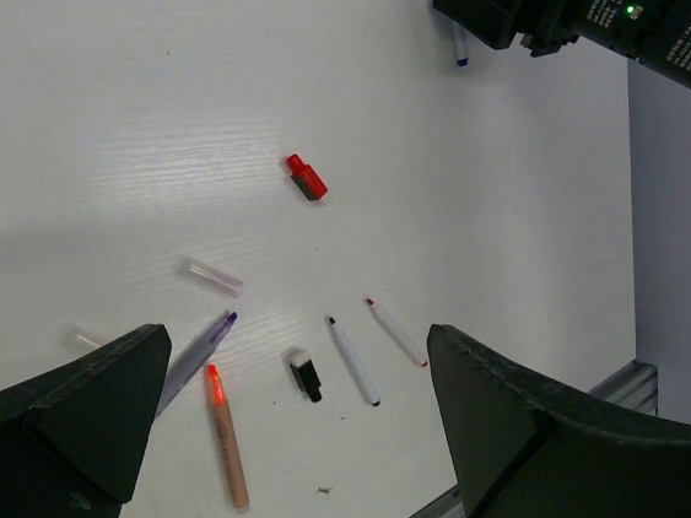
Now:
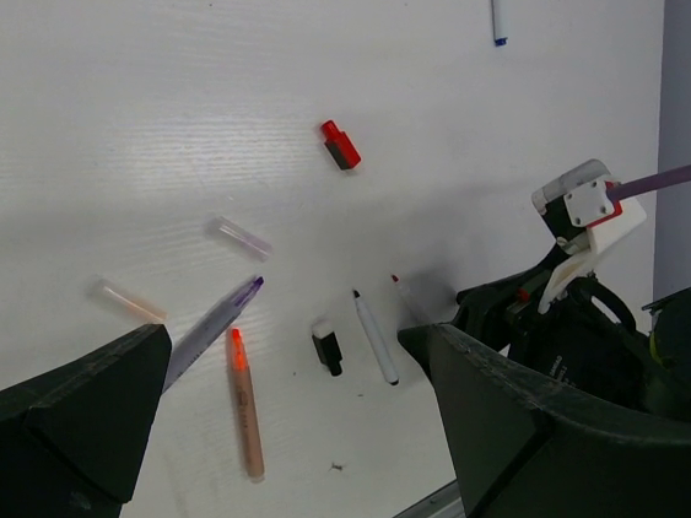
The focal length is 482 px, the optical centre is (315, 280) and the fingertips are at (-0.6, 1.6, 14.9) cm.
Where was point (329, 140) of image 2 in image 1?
[295, 173]
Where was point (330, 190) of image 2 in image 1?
[299, 222]
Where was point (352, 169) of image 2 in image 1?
[319, 200]
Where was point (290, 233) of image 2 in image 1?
[260, 267]
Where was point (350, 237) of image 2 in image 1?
[321, 266]
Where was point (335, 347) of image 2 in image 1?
[313, 375]
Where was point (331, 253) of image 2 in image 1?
[304, 283]
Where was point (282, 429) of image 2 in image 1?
[265, 458]
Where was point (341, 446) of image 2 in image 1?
[326, 469]
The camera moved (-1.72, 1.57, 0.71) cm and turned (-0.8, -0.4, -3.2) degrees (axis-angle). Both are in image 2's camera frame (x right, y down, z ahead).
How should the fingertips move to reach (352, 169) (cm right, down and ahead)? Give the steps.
In image 1: (319, 200)
Lens distortion: small
Corrected for the turn = (319, 200) rotated by (0.8, 0.4, 3.2) degrees = (327, 194)
Parallax in x = 327 - 352 = -25 px
Pixels from centre = 327 - 315 = 12 px
Depth = (focal length · move right - pixels from centre · move ahead) / parallax = (482 · (-1.72) - 12 · 0.71) / (-25) = (-829.04 - 8.52) / (-25) = -837.56 / (-25) = 33.5 cm
Right of the camera = (x - centre x) · depth / focal length = (352 - 315) · 33.5 / 482 = 2.6 cm
Down from the camera = (y - centre y) · depth / focal length = (169 - 280) · 33.5 / 482 = -7.7 cm
Offset = (right, down, depth) - fingertips = (2.6, -7.7, 33.5) - (-0.6, 1.6, 14.9) = (3.2, -9.3, 18.6) cm
Between the fingers? no
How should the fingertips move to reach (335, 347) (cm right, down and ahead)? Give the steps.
In image 1: (313, 375)
Lens distortion: small
Corrected for the turn = (313, 375) rotated by (0.8, 0.4, 3.2) degrees = (311, 368)
Parallax in x = 311 - 335 = -24 px
Pixels from centre = 311 - 315 = -4 px
Depth = (focal length · move right - pixels from centre · move ahead) / parallax = (482 · (-1.72) - (-4) · 0.71) / (-24) = (-829.04 - (-2.84)) / (-24) = -826.2 / (-24) = 34.4 cm
Right of the camera = (x - centre x) · depth / focal length = (335 - 315) · 34.4 / 482 = 1.4 cm
Down from the camera = (y - centre y) · depth / focal length = (347 - 280) · 34.4 / 482 = 4.8 cm
Offset = (right, down, depth) - fingertips = (1.4, 4.8, 34.4) - (-0.6, 1.6, 14.9) = (2.0, 3.2, 19.5) cm
Between the fingers? no
